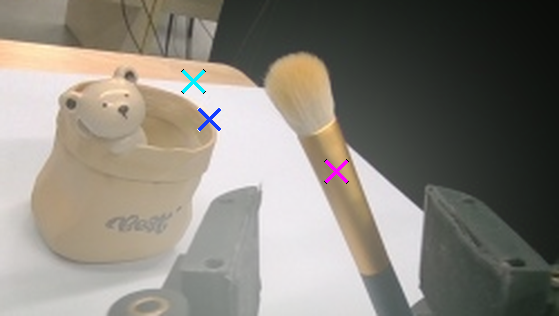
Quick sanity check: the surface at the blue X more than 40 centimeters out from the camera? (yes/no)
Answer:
No
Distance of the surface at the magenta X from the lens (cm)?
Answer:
I'd say 8.2 centimeters.
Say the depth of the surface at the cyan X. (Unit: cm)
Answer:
Somewhere near 55.6 centimeters.
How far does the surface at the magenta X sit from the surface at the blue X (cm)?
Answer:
It's about 20.0 centimeters.
